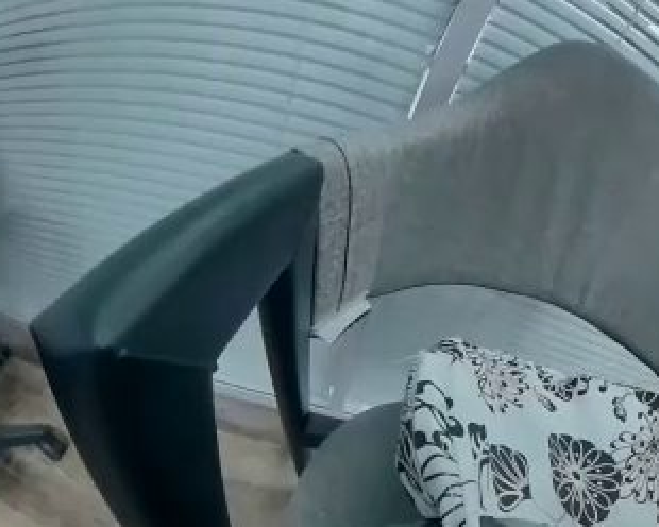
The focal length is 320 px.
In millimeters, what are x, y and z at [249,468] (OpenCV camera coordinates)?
(-184, 385, 577)

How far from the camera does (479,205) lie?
0.244 m

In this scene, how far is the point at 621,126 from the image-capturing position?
8.77 inches

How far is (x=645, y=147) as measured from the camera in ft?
0.725

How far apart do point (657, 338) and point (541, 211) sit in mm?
219

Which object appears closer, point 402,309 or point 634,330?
point 634,330

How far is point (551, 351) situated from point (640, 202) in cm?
31.7

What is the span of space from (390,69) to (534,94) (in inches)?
7.18

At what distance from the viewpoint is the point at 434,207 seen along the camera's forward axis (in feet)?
0.745

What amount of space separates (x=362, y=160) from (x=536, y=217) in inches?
7.66

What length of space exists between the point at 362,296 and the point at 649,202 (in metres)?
0.304

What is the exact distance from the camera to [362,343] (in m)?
0.524

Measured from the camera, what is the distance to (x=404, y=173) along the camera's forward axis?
7.56 inches

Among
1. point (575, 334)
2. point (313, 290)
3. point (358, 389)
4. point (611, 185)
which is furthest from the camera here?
point (358, 389)

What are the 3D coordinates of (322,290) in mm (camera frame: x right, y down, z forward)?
(-4, 14, 184)

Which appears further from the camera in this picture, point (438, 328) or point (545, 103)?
point (438, 328)

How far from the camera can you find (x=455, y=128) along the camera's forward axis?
21.3 centimetres

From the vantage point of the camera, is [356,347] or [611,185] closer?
[611,185]

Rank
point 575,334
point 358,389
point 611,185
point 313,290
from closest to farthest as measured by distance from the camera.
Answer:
point 313,290 < point 611,185 < point 575,334 < point 358,389

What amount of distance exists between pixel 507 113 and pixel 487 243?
0.357 feet

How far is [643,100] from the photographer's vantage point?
21.8 centimetres

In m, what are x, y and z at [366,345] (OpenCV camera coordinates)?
(0.057, 0.133, 0.526)

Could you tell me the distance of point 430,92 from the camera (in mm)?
358
